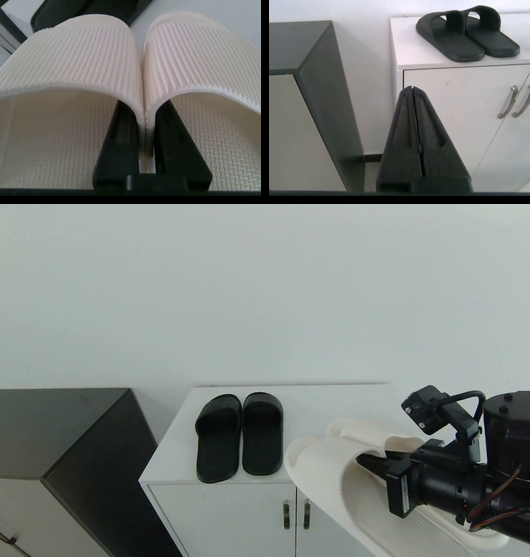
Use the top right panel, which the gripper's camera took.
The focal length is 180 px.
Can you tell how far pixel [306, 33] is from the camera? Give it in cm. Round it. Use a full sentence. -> The z-distance from the camera to pixel [306, 33] is 43 centimeters.
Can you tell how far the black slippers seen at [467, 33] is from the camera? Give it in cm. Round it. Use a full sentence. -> The z-distance from the camera to the black slippers seen at [467, 33] is 36 centimeters.
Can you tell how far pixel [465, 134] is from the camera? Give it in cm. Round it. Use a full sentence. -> The z-distance from the camera to pixel [465, 134] is 44 centimeters.
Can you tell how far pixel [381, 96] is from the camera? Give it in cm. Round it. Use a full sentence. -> The z-distance from the camera to pixel [381, 96] is 71 centimeters.
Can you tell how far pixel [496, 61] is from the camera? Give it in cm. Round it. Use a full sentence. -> The z-distance from the camera to pixel [496, 61] is 30 centimeters.
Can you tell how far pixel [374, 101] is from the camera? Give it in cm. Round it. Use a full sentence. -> The z-distance from the camera to pixel [374, 101] is 73 centimeters.
